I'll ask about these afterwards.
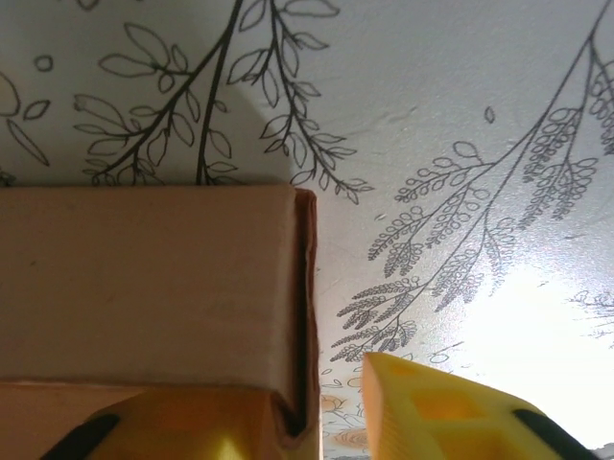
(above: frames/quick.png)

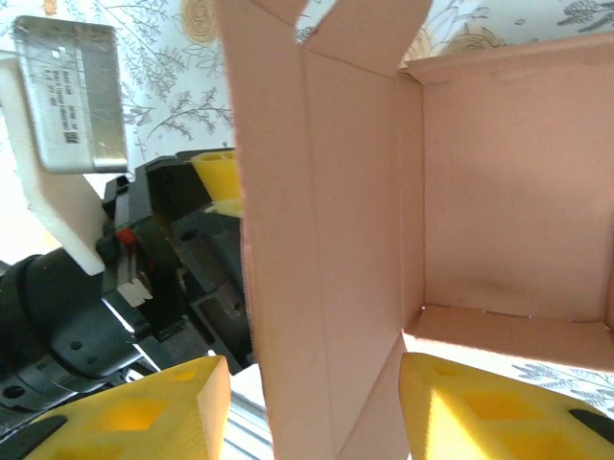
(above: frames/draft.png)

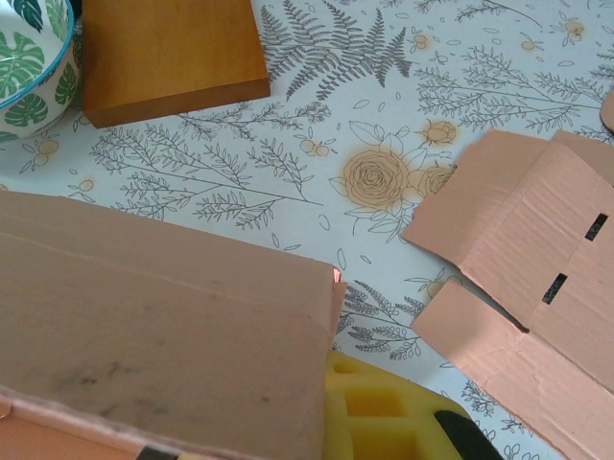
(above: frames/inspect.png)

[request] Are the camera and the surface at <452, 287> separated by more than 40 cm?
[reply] Nope.
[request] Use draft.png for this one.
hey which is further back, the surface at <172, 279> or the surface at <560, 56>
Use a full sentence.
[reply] Ranking the surface at <172, 279> and the surface at <560, 56> by depth, the farther comes out as the surface at <560, 56>.
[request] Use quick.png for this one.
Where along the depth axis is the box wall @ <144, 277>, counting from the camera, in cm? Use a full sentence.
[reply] Measured from the camera, the box wall @ <144, 277> is 6.5 cm away.
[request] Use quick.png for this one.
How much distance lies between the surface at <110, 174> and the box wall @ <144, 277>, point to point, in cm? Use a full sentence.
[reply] Measured in 3D, the distance from the surface at <110, 174> to the box wall @ <144, 277> is 2.1 cm.
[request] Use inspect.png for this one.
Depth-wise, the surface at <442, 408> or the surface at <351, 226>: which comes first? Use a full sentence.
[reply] Between the surface at <442, 408> and the surface at <351, 226>, the one more in the foreground is the surface at <442, 408>.
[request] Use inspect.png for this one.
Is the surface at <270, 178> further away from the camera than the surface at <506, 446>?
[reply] Yep.
